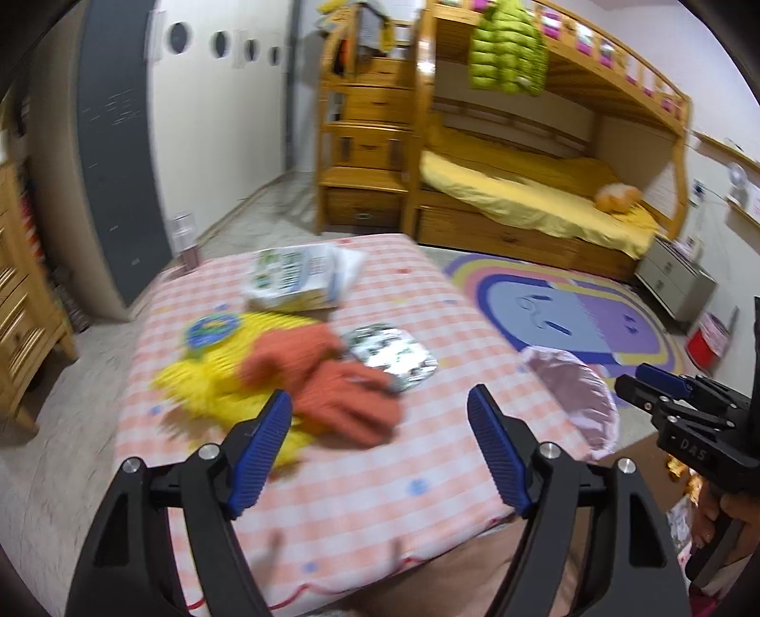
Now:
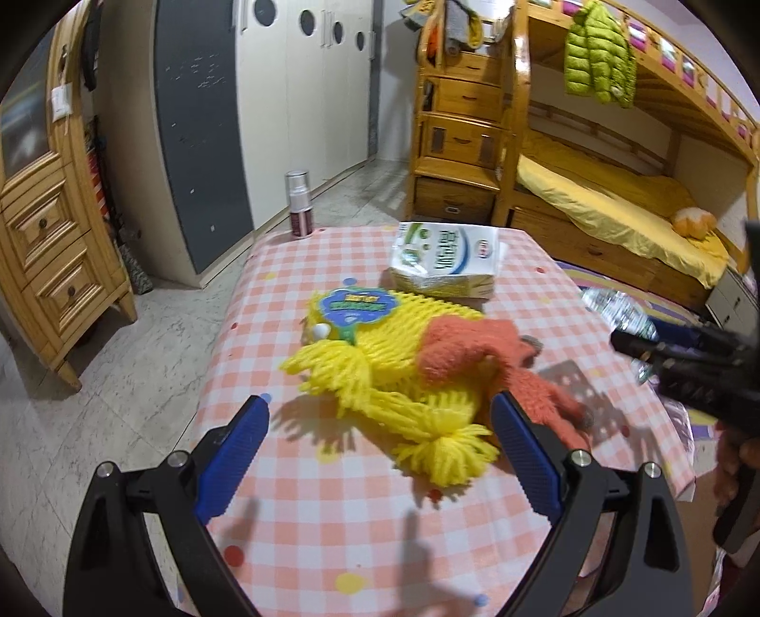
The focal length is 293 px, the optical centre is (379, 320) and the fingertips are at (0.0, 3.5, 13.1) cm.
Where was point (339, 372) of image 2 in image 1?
[183, 386]
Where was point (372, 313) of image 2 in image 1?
[219, 335]
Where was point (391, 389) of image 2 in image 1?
[231, 395]
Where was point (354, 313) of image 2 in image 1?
[206, 337]
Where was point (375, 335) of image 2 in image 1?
[218, 353]
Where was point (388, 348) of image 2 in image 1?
[226, 362]
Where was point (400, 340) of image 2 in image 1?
[235, 355]
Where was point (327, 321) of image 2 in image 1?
[186, 346]
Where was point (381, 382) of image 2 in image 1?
[227, 389]
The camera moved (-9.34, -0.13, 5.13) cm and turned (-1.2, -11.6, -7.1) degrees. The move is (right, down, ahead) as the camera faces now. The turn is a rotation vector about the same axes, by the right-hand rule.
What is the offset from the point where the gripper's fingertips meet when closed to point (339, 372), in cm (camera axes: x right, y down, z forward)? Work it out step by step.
Match in image 1: (183, 386)
Lens distortion: too large to triangulate
Estimated depth ≈ 16.7 cm
Right of the camera = (x - centre x) × depth / focal length = (339 - 379) × 16.7 / 293 = -2.3 cm
Down from the camera = (y - centre y) × depth / focal length = (372 - 320) × 16.7 / 293 = 3.0 cm
Offset = (right, down, depth) - fingertips = (-2.3, 3.0, 16.7) - (0.0, 3.5, 13.1) = (-2.3, -0.5, 3.6) cm
Between the fingers? no
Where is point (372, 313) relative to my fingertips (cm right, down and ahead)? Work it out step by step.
Match in image 1: (219, 335)
Lens distortion: too large to triangulate
Estimated depth ≈ 21.8 cm
Right of the camera = (x - centre x) × depth / focal length = (372 - 379) × 21.8 / 293 = -0.5 cm
Down from the camera = (y - centre y) × depth / focal length = (313 - 320) × 21.8 / 293 = -0.5 cm
Offset = (right, down, depth) - fingertips = (-0.5, -0.5, 21.8) - (0.0, 3.5, 13.1) = (-0.5, -4.0, 8.7) cm
Between the fingers? no
